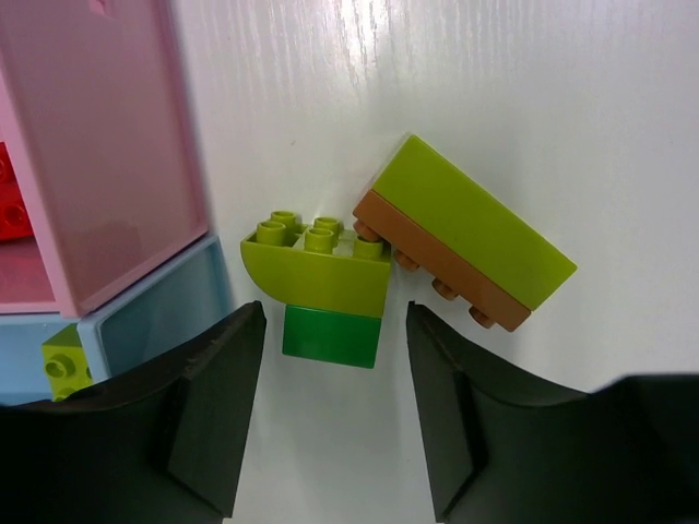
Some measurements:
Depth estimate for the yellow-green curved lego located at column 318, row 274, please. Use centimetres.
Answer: 13.4 cm
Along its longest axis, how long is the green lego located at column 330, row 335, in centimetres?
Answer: 3.1 cm
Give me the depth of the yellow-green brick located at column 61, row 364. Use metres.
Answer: 0.138 m
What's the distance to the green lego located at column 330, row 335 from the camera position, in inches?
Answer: 5.6 in
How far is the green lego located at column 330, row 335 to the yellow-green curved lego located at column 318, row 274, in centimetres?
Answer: 2.2 cm
